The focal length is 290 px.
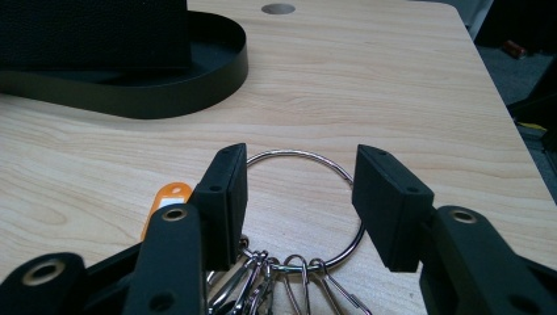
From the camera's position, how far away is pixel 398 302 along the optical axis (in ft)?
0.429

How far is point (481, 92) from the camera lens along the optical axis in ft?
0.833

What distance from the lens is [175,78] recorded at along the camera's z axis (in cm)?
27.2

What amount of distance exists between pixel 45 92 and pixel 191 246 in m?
0.265

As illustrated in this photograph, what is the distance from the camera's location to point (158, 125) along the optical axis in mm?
225

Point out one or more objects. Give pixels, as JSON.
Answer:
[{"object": "key ring", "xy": [309, 211]}]

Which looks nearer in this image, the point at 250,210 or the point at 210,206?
the point at 210,206

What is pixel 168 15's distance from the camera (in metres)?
0.235

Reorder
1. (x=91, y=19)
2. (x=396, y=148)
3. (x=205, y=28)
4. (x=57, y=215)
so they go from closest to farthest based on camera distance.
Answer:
(x=57, y=215) < (x=396, y=148) < (x=91, y=19) < (x=205, y=28)

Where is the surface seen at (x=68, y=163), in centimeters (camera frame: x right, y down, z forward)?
(-14.4, 0.4, 19.6)

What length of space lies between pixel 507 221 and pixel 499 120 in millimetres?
104

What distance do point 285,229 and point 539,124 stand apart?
4.582 ft

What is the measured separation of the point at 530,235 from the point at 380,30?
0.284 meters

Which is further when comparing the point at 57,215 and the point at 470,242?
the point at 57,215

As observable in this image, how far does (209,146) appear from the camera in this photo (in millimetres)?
206

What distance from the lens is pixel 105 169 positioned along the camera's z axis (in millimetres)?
191

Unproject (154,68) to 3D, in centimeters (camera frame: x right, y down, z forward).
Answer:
(-11.4, -8.2, 26.3)

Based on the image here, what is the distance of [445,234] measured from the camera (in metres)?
0.063
